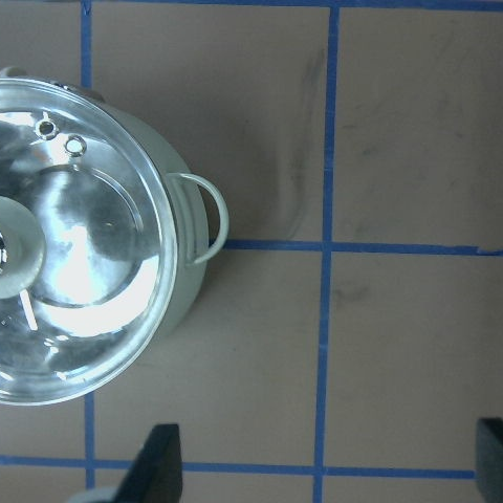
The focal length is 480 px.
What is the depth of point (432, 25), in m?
0.47
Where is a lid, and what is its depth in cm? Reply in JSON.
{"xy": [66, 240], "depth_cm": 41.7}
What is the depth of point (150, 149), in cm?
36.1
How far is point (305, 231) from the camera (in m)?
0.49
